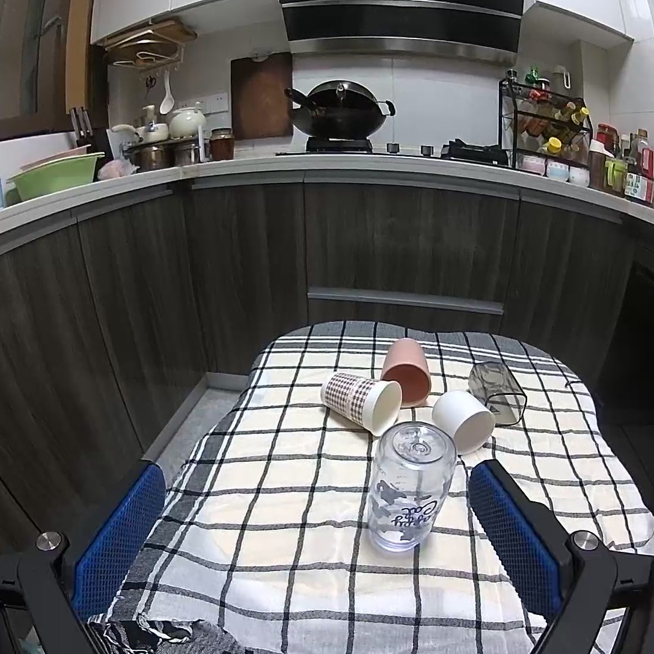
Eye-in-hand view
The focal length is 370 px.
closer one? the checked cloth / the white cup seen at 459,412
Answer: the checked cloth
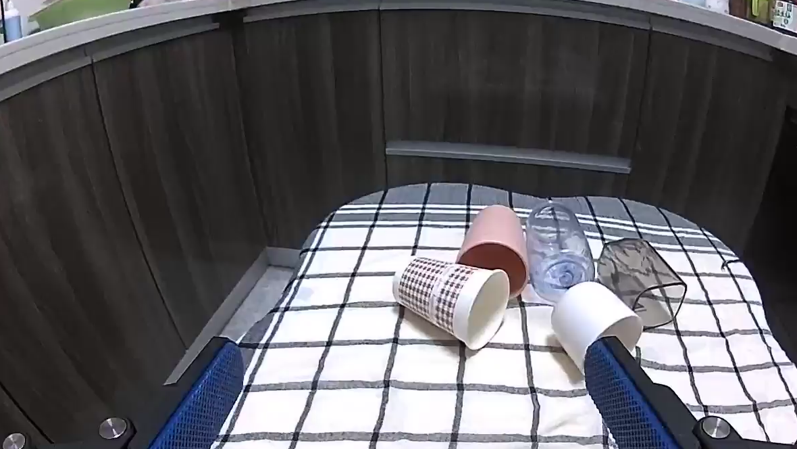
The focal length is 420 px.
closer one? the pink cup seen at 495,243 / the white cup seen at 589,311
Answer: the white cup
